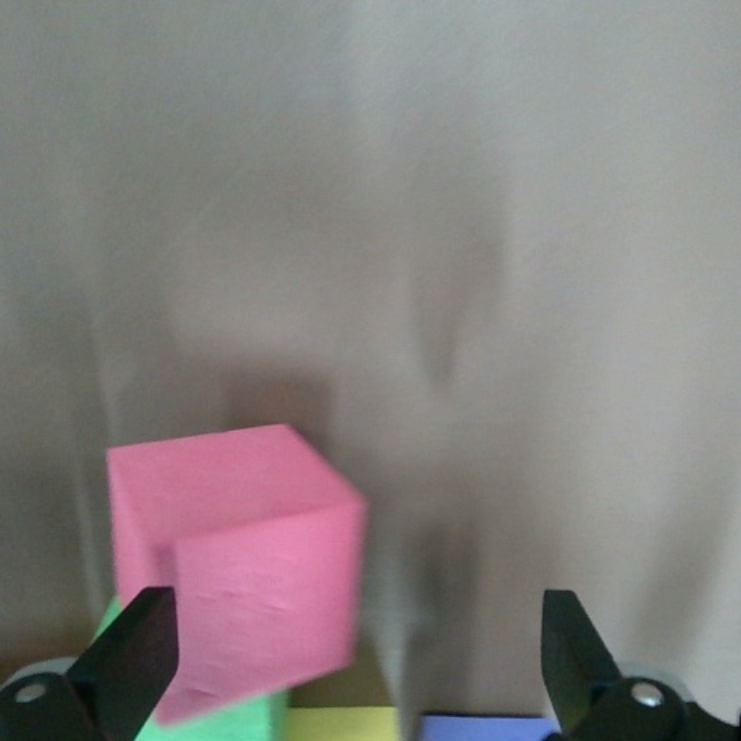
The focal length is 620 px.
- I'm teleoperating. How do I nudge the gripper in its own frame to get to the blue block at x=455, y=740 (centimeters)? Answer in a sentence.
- The hand-frame displacement from the fingertips to the blue block at x=455, y=740 is 3.6 cm right, 10.4 cm down and 10.4 cm forward.
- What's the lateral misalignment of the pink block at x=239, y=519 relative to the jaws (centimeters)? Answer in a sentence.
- The TCP must translate sideways to align with the pink block at x=239, y=519, by 3.1 cm left.
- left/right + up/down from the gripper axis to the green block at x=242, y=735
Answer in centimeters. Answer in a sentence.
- The in-plane displacement from the gripper axis to the green block at x=242, y=735 amounts to 3.9 cm left and 4.9 cm down.
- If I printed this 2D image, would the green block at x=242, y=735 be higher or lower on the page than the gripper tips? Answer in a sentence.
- The green block at x=242, y=735 is lower in the 2D image.
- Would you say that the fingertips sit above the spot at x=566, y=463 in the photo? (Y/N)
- N.
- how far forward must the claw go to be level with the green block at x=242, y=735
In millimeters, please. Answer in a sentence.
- The along-axis distance from the fingertips to the green block at x=242, y=735 works out to 26 mm.
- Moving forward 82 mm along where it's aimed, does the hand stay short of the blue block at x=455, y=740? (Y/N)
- Y
